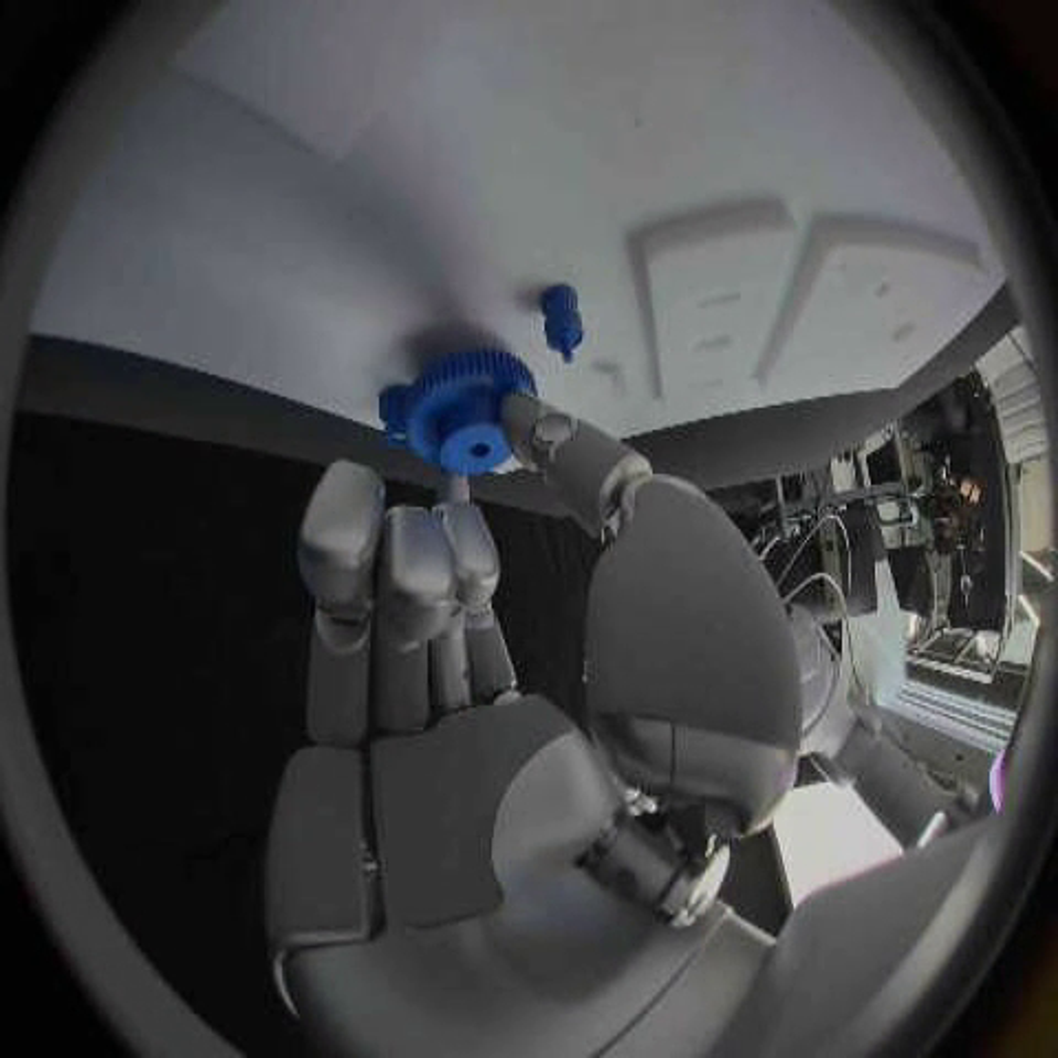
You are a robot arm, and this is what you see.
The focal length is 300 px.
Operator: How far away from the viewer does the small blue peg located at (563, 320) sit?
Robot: Around 9.1 cm.
